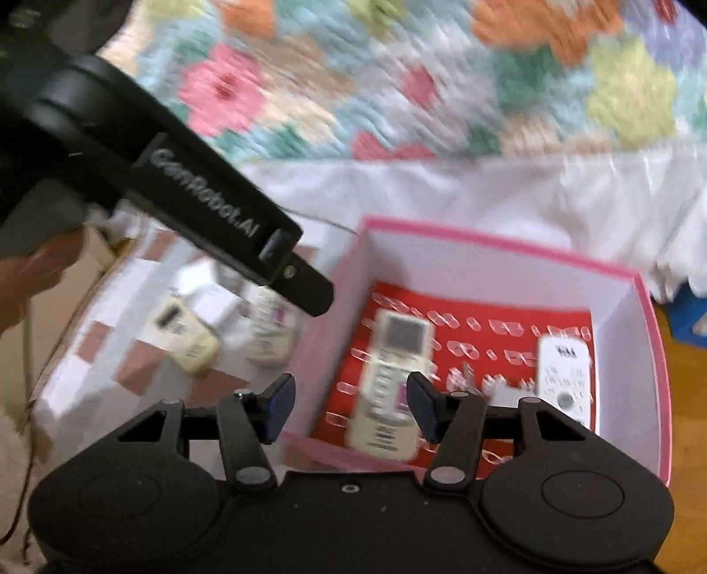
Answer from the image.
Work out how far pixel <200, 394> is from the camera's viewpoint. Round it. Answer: 0.32 m.
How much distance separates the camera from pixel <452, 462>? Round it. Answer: 0.06 m.
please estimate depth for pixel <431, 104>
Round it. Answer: 0.26 m.
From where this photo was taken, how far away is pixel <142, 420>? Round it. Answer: 0.07 m.
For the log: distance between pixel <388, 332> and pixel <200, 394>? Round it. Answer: 0.21 m.
